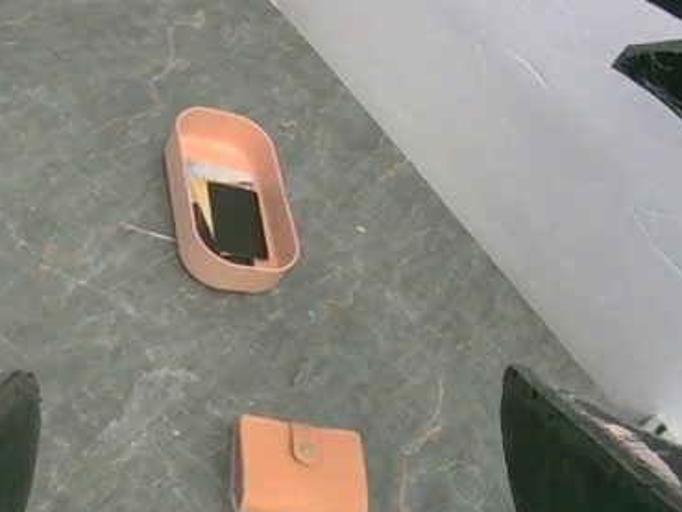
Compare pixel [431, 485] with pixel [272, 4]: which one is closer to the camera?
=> pixel [431, 485]
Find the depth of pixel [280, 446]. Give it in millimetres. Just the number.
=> 594
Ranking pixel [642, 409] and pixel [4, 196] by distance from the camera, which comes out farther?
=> pixel [642, 409]
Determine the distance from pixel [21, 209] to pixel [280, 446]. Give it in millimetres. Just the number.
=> 284
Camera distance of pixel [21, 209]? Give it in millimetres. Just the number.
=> 636
